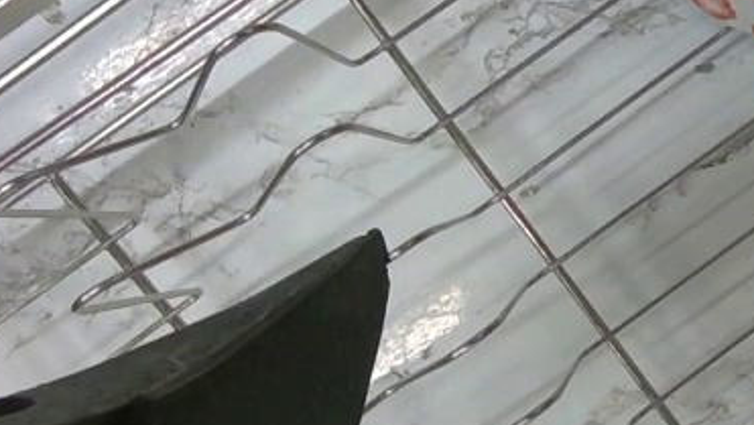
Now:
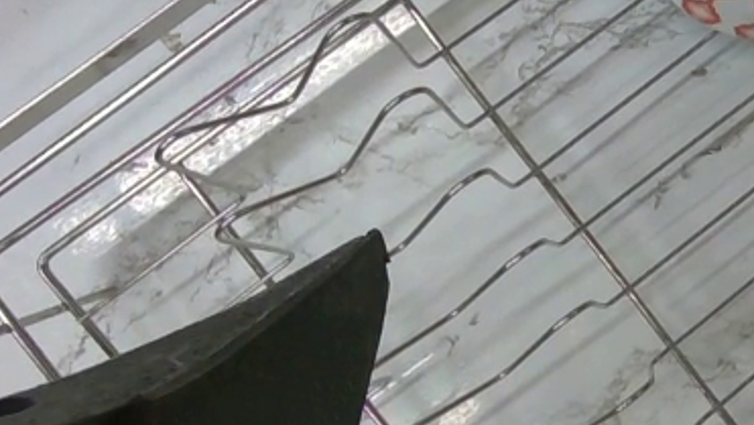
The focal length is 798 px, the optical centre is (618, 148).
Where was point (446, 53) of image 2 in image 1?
[391, 48]
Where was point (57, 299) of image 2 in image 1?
out of view
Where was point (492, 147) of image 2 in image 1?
[451, 152]
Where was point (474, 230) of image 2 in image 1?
[428, 250]
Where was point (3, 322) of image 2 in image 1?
out of view
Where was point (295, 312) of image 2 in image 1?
on the gripper
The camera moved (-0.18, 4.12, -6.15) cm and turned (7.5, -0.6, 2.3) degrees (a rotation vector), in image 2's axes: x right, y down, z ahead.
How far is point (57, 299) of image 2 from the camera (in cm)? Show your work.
Same point in image 1: out of view, so can't triangulate
Depth by eye ≈ 32.2 cm
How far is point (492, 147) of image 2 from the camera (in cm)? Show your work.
Same point in image 1: (451, 152)
Lens distortion: small
Corrected for the turn = (451, 152) rotated by (-7.5, 0.6, -2.3) degrees = (461, 264)
Shift in y = 264 − 147 = 117 px
Pixels from centre = 264 − 148 = 116 px
Depth = (focal length × move down − pixels from centre × move ahead) ÷ shift = (798 × 4.12 − 116 × (-6.15)) ÷ 117 = (3287.76 − (-713.4)) ÷ 117 = 4001.16 ÷ 117 = 34.2 cm
